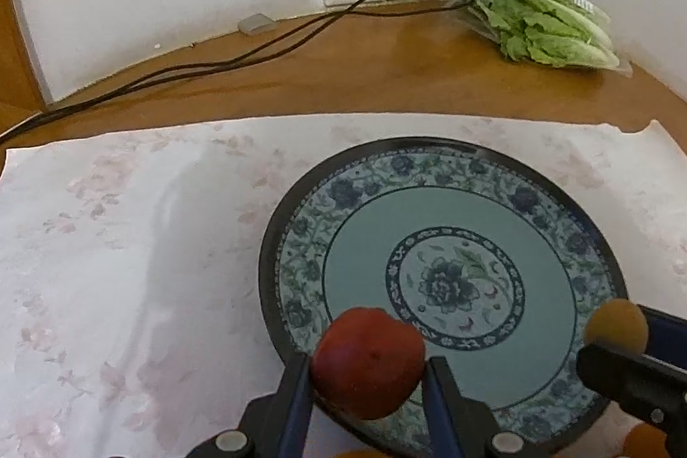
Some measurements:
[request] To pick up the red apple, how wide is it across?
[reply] 30 mm
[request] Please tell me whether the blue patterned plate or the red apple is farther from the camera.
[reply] the blue patterned plate
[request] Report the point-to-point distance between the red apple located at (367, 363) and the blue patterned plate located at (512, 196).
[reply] 150 mm
